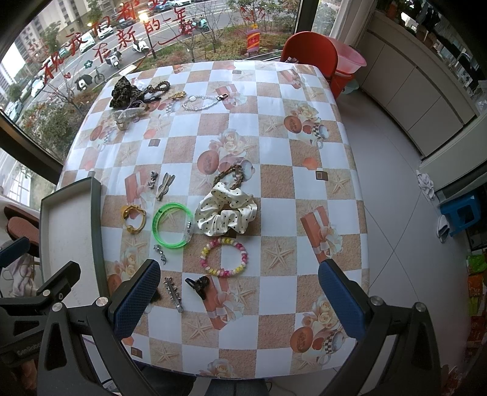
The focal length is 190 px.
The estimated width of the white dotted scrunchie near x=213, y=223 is 8.3 cm.
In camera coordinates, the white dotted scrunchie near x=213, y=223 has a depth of 28.9 cm.
